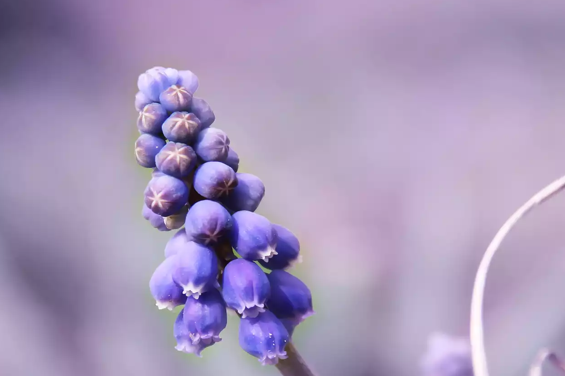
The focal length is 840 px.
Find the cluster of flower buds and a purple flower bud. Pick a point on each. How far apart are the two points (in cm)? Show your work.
Cluster of flower buds: at (211, 226), depth ≈ 9.8 cm
Purple flower bud: at (245, 288), depth ≈ 9.6 cm
Offset across the image ≈ 0.8 cm
Depth offset = 9.8 - 9.6 = 0.2 cm
Total distance = √(offset across the image² + depth offset²) = √(0.8² + 0.2²) = 0.8 cm
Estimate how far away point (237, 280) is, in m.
0.10
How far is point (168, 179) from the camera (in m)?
0.10
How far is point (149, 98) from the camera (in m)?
0.10
